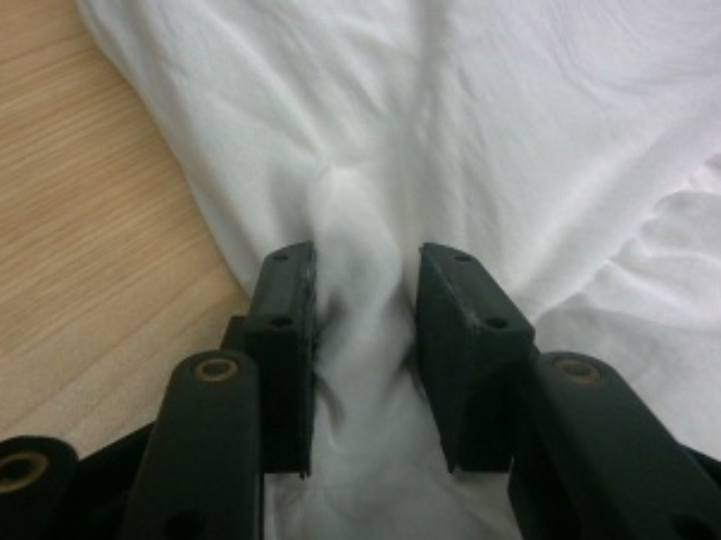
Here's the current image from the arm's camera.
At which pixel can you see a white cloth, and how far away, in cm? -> (362, 286), 10.0 cm
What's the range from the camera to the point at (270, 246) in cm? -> 10.2
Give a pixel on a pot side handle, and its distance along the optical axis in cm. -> Can't see any pot side handle.
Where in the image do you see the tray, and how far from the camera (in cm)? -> Tray not visible.
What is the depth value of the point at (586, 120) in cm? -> 13.8
